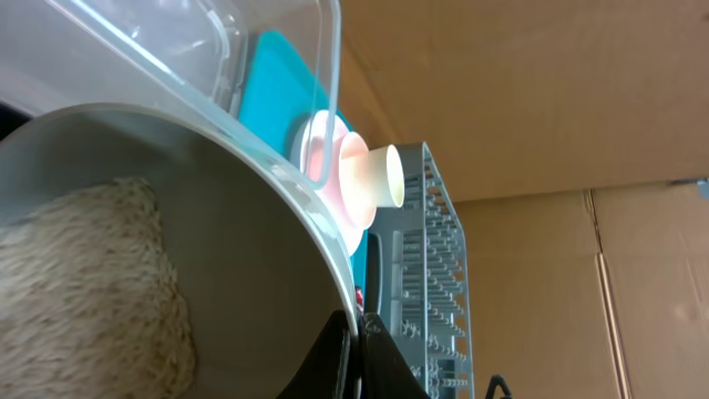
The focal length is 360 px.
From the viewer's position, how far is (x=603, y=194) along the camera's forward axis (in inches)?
42.21

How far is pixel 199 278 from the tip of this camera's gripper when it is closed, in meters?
0.08

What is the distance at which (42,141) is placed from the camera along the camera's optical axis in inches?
3.85

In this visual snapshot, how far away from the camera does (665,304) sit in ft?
3.05

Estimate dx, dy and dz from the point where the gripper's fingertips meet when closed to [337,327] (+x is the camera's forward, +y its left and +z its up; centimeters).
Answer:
(-1.5, 0.3, 0.5)

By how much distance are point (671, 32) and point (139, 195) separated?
767mm

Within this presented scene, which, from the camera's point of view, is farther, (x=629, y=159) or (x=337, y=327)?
(x=629, y=159)

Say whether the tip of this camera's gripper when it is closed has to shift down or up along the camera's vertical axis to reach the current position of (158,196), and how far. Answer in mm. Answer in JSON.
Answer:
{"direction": "up", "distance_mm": 35}

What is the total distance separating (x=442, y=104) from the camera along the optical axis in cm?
75.6

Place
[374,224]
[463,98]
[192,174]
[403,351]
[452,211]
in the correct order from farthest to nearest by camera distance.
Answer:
[452,211] > [463,98] > [374,224] > [403,351] > [192,174]

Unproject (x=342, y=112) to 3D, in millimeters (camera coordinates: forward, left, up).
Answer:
(564, 19, 137)

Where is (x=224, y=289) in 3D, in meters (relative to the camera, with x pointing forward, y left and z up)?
(0.142, 0.052, -0.035)

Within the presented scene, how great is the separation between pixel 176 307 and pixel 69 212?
5.1 cm

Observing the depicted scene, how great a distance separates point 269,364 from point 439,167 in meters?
0.91

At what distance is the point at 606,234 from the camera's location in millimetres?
1039

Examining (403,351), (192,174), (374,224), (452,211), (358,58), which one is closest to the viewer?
(192,174)

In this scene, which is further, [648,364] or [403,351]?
[648,364]

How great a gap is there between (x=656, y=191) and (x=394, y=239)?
3.034ft

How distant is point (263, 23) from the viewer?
317mm

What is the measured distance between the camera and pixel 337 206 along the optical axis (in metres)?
0.41

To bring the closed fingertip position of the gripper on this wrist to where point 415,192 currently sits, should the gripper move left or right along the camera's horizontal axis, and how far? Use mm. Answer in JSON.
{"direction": "right", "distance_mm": 98}

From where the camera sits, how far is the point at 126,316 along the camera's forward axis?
0.13 m

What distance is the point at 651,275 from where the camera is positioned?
0.96m

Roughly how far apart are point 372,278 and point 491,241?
0.76 metres

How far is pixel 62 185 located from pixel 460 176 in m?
1.00

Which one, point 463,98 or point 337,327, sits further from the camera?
point 463,98

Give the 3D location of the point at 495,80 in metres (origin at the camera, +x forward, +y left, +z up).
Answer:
(0.683, -0.268, 0.228)
